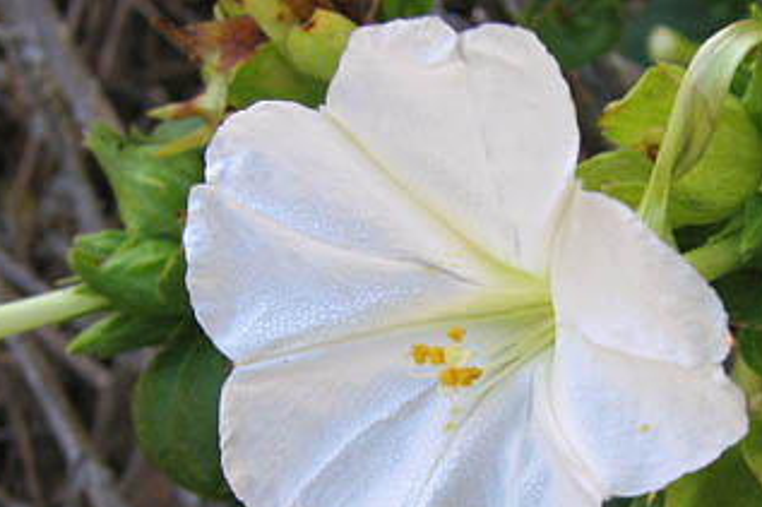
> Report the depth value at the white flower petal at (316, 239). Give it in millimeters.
Estimated at 108 mm.
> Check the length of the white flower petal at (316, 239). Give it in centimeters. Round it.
Roughly 2 cm at its longest.
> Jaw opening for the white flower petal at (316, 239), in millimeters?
11 mm, roughly.
